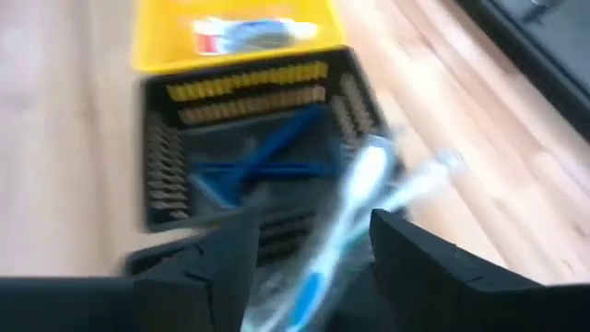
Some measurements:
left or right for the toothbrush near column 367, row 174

right

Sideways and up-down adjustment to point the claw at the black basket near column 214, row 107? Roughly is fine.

left by 3 in, up by 1 in

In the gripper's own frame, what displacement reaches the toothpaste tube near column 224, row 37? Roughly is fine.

left by 3 in, up by 3 in, forward by 7 in

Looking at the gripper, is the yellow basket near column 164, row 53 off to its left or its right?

left

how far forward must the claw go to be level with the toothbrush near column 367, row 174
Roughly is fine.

approximately 2 in

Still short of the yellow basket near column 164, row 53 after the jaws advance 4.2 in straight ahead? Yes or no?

yes

